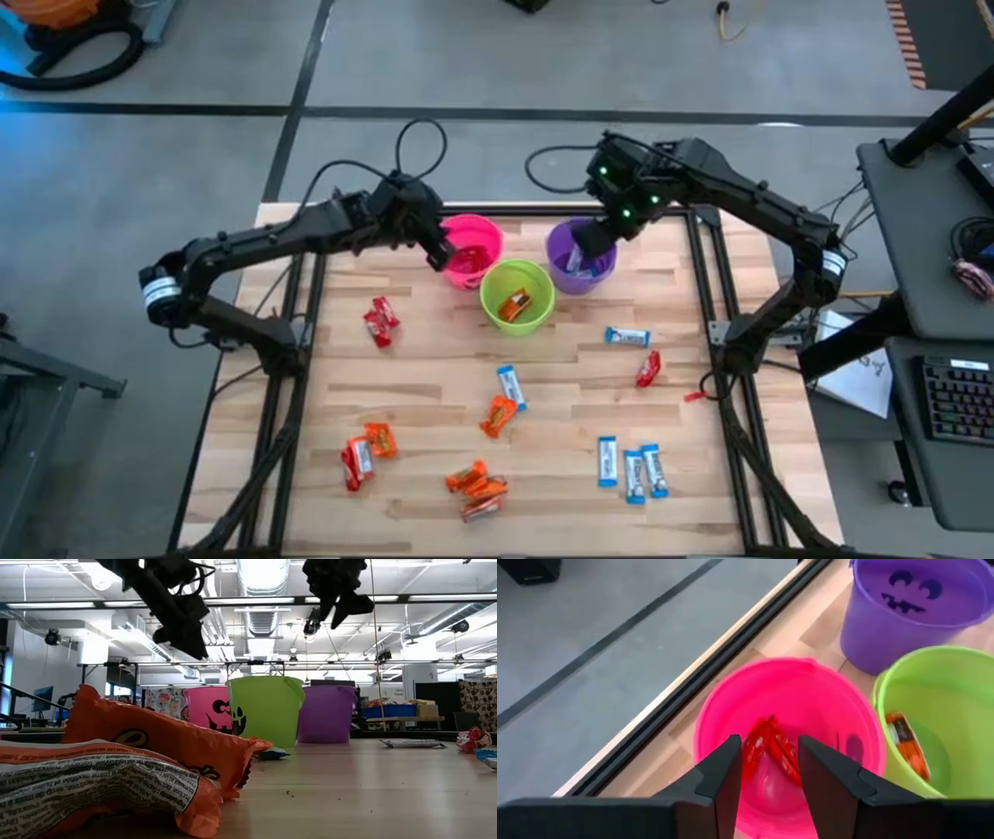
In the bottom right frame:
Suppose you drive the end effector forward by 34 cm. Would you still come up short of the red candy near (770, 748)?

no

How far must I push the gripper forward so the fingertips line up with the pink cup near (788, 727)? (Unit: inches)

6.8 in

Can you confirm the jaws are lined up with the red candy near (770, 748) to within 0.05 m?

no

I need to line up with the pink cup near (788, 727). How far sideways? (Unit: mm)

37 mm right

